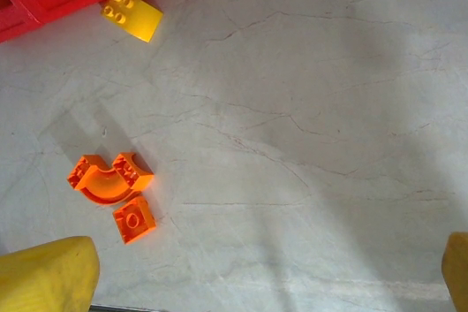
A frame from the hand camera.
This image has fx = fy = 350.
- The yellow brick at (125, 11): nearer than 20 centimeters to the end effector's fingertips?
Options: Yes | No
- No
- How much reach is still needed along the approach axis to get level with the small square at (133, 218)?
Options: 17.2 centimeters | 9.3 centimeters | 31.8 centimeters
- 17.2 centimeters
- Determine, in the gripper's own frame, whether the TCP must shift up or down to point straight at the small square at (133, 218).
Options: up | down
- down
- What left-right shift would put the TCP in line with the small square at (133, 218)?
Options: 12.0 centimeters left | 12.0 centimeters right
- 12.0 centimeters left
